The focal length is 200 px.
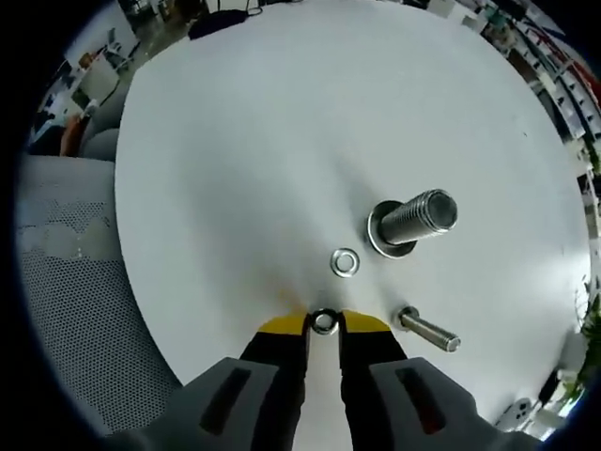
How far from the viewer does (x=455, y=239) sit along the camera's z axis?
5.30 inches

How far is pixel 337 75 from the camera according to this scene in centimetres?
15.8

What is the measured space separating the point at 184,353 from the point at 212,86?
0.256 metres

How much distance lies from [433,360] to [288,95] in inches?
10.43

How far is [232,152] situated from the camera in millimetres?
139

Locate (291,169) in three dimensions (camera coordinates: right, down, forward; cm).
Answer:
(-1.6, -4.0, 13.8)

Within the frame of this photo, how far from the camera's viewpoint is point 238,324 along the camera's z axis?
0.119 meters

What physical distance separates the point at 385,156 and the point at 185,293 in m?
0.187

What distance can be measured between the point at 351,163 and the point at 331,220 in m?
0.047

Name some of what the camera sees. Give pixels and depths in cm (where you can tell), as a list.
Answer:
- small dark washer (324, 321): 12.2 cm
- thick threaded stud (413, 221): 7.9 cm
- mesh chair (71, 310)
- big white round table (234, 141): 14.1 cm
- thin bolt (427, 331): 8.7 cm

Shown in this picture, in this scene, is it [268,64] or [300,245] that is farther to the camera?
[268,64]

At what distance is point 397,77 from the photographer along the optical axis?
6.39 inches

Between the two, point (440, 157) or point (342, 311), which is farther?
point (440, 157)

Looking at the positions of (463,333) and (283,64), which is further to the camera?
(283,64)

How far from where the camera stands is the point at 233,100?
0.488 ft

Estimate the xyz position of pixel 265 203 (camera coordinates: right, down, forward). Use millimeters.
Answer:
(-33, -15, 134)

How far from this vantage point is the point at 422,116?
0.503 ft

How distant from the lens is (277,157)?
0.140 meters
